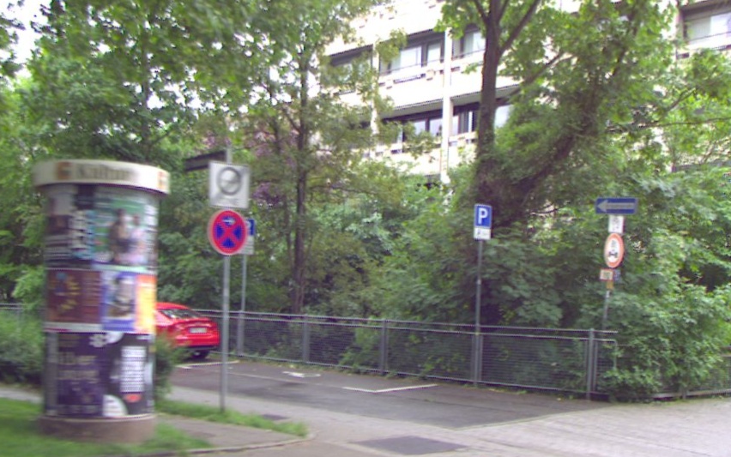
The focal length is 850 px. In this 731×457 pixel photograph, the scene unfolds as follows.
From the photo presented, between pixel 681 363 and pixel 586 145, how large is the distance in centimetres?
488

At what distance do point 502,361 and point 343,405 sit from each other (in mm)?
5695

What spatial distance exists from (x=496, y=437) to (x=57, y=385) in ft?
17.8

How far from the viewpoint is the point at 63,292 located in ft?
28.0

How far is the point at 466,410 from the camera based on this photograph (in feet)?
42.5

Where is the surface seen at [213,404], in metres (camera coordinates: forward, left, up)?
(11.60, 2.13, -2.36)

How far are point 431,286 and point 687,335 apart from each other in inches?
234

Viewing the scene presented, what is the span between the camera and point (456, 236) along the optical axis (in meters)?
20.4

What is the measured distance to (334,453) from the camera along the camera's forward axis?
8.75 m

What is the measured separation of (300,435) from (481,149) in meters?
10.6

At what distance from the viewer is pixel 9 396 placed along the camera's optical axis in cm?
1116

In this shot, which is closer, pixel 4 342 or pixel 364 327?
pixel 4 342

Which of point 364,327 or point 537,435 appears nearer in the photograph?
point 537,435

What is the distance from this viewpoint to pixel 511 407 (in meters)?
13.6

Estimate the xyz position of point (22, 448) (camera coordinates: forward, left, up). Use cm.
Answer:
(745, 317, -195)

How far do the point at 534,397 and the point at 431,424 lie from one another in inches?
166

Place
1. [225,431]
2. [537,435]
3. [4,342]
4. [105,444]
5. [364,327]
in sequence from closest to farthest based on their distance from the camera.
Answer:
[105,444], [225,431], [537,435], [4,342], [364,327]

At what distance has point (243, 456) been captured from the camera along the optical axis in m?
8.25

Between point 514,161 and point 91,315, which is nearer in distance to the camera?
point 91,315

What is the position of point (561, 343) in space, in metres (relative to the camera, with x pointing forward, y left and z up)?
(17.81, -3.99, -2.29)

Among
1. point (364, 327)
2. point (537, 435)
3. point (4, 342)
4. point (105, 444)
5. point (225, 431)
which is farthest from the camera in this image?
point (364, 327)

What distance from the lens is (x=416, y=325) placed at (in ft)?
61.5

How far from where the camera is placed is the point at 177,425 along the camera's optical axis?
30.7 feet
